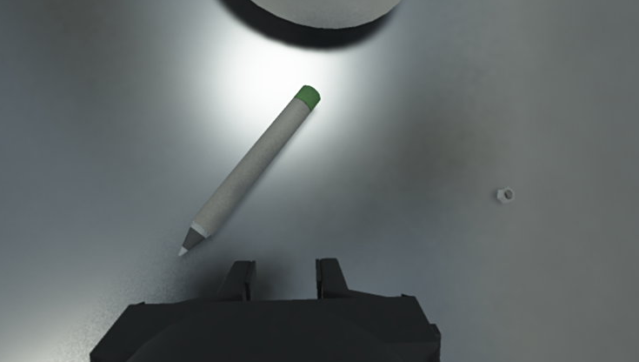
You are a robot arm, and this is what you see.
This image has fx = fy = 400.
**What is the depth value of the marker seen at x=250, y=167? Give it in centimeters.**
22.3

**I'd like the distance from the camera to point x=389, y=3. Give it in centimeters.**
26.6

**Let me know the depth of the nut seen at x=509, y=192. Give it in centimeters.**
27.8

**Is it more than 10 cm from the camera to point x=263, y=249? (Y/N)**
Y.

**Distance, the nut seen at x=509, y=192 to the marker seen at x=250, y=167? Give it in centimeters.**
17.8

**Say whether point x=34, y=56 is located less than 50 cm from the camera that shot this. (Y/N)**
Y.

